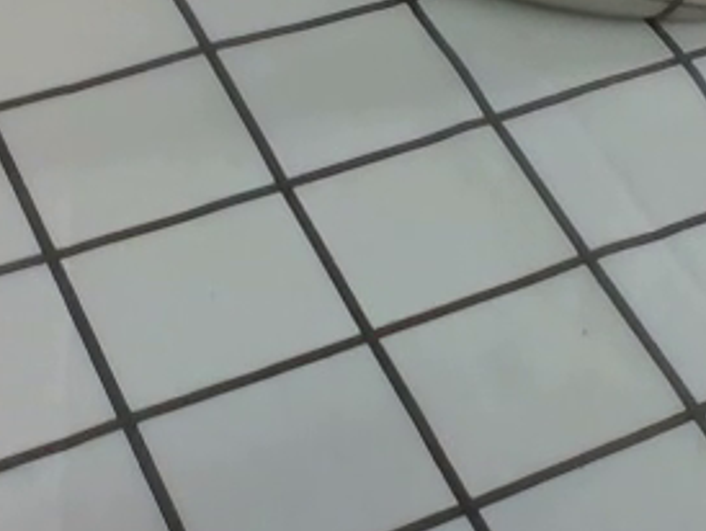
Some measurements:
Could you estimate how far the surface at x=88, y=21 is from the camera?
35.8 centimeters
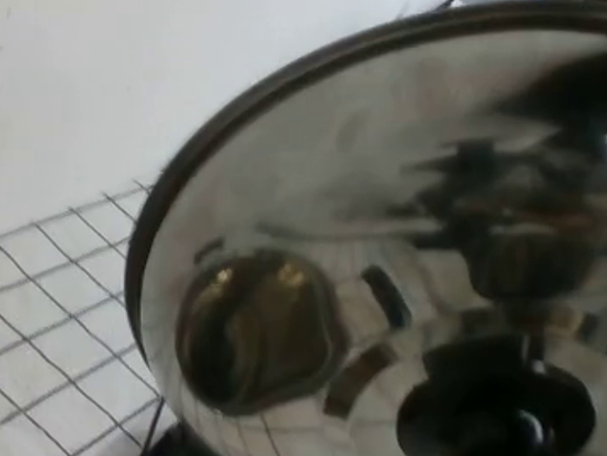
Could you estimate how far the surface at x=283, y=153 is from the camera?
25.6 centimeters
